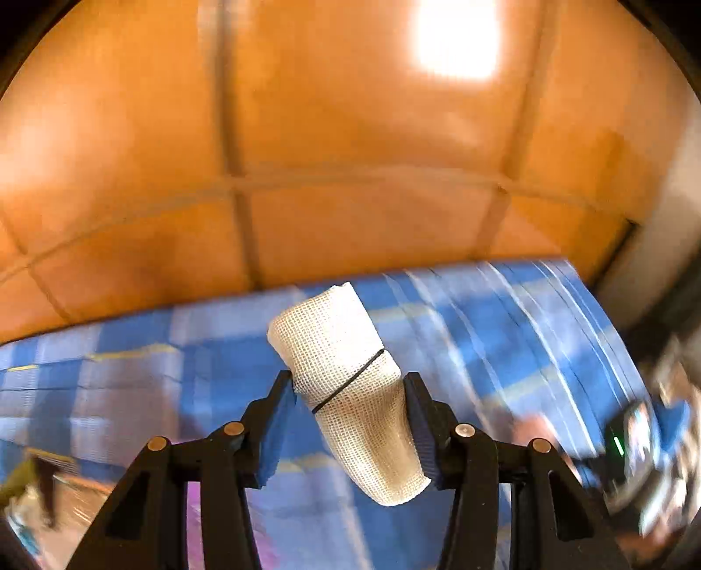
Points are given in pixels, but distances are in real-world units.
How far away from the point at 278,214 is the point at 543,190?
1.454ft

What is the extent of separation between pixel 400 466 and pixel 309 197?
0.278 metres

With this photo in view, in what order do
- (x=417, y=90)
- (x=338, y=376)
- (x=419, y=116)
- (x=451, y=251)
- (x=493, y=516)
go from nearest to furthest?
(x=493, y=516), (x=338, y=376), (x=417, y=90), (x=419, y=116), (x=451, y=251)

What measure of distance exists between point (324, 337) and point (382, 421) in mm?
45

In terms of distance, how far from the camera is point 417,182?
0.306 meters

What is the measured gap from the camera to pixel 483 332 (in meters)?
0.345

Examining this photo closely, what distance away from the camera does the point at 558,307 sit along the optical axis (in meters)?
0.394

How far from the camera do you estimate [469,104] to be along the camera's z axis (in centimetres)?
22.7

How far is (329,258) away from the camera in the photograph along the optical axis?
369 mm

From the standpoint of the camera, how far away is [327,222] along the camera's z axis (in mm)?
323

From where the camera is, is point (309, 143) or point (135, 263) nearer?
point (309, 143)

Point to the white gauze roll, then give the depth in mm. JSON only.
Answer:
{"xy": [345, 386], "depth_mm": 111}

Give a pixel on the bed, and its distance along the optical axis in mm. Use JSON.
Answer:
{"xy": [131, 373], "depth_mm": 255}

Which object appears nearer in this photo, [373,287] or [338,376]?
[338,376]

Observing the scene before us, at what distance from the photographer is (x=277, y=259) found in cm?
34.8

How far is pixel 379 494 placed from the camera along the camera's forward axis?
0.104 metres

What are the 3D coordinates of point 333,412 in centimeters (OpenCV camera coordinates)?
(-0.6, 4.6, 11.0)

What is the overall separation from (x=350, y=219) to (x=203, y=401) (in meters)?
0.279

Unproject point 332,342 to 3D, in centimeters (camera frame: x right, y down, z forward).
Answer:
(-0.7, 1.5, 11.5)
